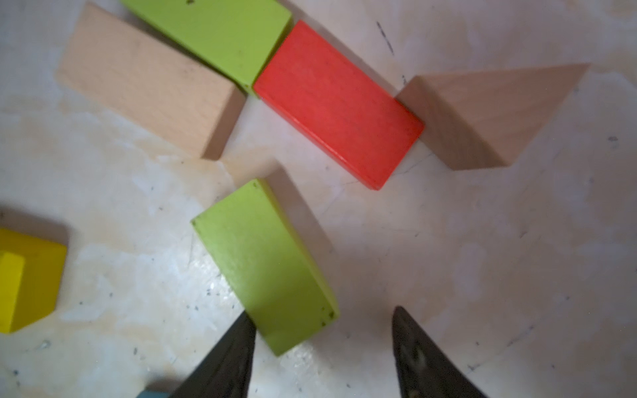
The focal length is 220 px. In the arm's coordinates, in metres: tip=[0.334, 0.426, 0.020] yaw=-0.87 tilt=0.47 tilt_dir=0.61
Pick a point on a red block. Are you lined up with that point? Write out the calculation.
Red block: at (337, 103)
Spot straight below the gripper: (320, 323)
Error right in the image ≈ 0.005 m
Error up in the image ≈ 0.083 m
Image right, in the arm's axes = (cos(yaw), sin(yaw)) = (cos(-0.87), sin(-0.87)) = (0.645, -0.764)
Image up, in the arm's axes = (-sin(yaw), cos(yaw)) = (0.764, 0.645)
Move = error right × image right + error up × image up = 0.005 × (0.645, -0.764) + 0.083 × (0.764, 0.645) = (0.067, 0.050) m
Target = tip + move = (0.334, 0.426) + (0.067, 0.050) = (0.401, 0.476) m
Distance to move = √(0.067² + 0.050²) = 0.084 m
Lined up (within 0.02 m)? 0.084 ≥ 0.02, so no
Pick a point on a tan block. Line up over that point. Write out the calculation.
Tan block: at (148, 80)
Spot straight below the gripper: (320, 323)
Error right in the image ≈ -0.066 m
Error up in the image ≈ 0.090 m
Image right, in the arm's axes = (cos(yaw), sin(yaw)) = (cos(-0.87), sin(-0.87)) = (0.645, -0.764)
Image up, in the arm's axes = (-sin(yaw), cos(yaw)) = (0.764, 0.645)
Move = error right × image right + error up × image up = -0.066 × (0.645, -0.764) + 0.090 × (0.764, 0.645) = (0.026, 0.108) m
Target = tip + move = (0.334, 0.426) + (0.026, 0.108) = (0.360, 0.534) m
Distance to move = √(0.026² + 0.108²) = 0.111 m
Lined up before moving (within 0.02 m)? 0.111 ≥ 0.02, so no
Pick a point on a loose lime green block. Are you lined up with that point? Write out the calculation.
Loose lime green block: at (265, 261)
Spot straight below the gripper: (320, 323)
Error right in the image ≈ -0.022 m
Error up in the image ≈ 0.027 m
Image right, in the arm's axes = (cos(yaw), sin(yaw)) = (cos(-0.87), sin(-0.87)) = (0.645, -0.764)
Image up, in the arm's axes = (-sin(yaw), cos(yaw)) = (0.764, 0.645)
Move = error right × image right + error up × image up = -0.022 × (0.645, -0.764) + 0.027 × (0.764, 0.645) = (0.006, 0.034) m
Target = tip + move = (0.334, 0.426) + (0.006, 0.034) = (0.340, 0.460) m
Distance to move = √(0.006² + 0.034²) = 0.035 m
Lined up (within 0.02 m)? 0.035 ≥ 0.02, so no
